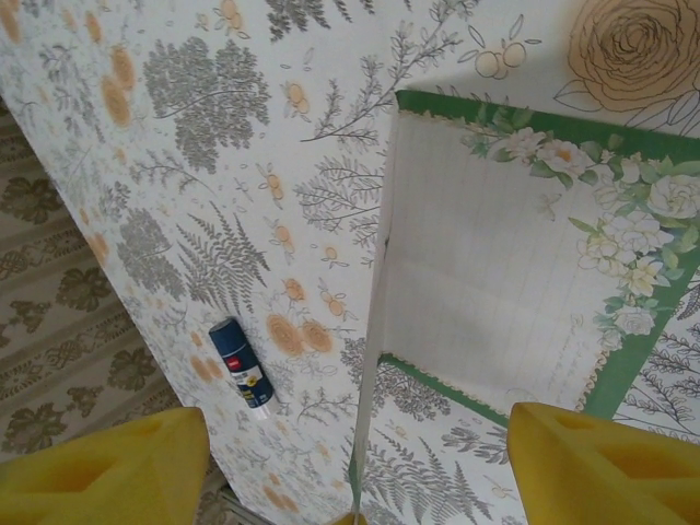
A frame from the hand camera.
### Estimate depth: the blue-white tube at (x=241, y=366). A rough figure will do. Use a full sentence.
From where the picture was taken, the blue-white tube at (x=241, y=366) is about 38 cm away.

